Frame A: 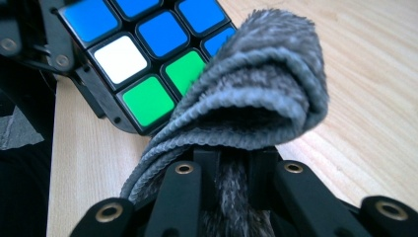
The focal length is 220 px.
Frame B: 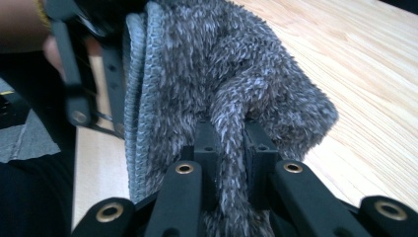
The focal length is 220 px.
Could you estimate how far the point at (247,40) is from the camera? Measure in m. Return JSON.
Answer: {"value_m": 0.097}
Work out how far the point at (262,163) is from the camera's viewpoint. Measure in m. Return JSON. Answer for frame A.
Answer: {"value_m": 0.072}
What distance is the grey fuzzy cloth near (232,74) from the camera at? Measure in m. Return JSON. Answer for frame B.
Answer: {"value_m": 0.095}
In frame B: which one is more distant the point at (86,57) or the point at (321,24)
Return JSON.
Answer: {"value": "point at (321,24)"}
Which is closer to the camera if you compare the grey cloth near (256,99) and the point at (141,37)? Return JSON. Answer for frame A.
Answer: {"value": "grey cloth near (256,99)"}
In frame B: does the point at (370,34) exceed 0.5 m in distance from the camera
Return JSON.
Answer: {"value": false}
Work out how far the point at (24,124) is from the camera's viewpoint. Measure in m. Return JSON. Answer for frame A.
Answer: {"value_m": 1.035}
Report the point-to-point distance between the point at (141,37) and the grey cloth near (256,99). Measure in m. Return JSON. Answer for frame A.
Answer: {"value_m": 0.072}
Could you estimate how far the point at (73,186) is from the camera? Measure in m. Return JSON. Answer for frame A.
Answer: {"value_m": 0.180}
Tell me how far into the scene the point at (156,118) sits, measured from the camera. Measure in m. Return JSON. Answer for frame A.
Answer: {"value_m": 0.092}
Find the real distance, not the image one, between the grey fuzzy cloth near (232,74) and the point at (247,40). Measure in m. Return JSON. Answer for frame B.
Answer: {"value_m": 0.017}
